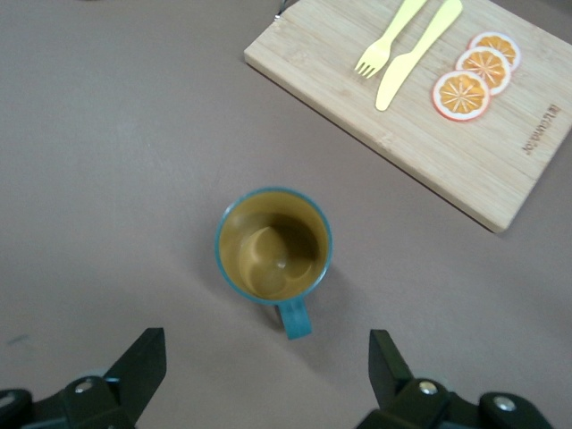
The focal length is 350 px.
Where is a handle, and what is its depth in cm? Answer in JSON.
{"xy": [292, 310], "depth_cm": 23.8}
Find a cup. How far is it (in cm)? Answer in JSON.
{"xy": [273, 246], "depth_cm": 33.4}
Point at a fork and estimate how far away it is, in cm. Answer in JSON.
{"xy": [374, 58], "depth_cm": 37.4}
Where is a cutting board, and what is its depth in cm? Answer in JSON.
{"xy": [483, 163], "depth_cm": 34.7}
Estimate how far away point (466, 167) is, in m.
0.345
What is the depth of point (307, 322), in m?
0.238
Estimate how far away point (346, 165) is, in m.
0.362
